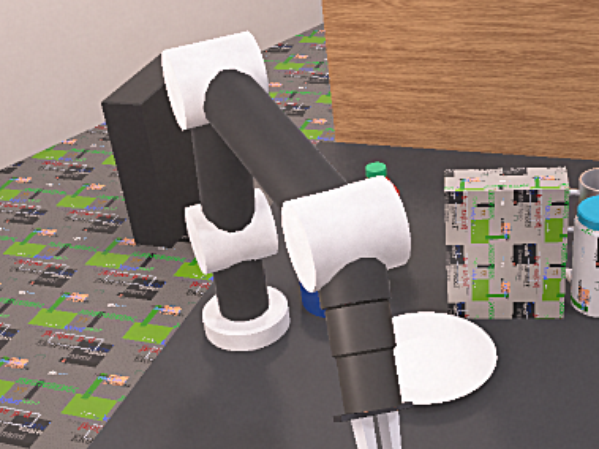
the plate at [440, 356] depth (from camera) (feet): 4
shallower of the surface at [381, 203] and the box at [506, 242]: surface at [381, 203]
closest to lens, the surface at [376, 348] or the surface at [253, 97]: surface at [376, 348]
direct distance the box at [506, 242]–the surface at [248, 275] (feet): 1
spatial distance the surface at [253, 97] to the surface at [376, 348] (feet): 1
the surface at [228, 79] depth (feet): 4
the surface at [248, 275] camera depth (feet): 4
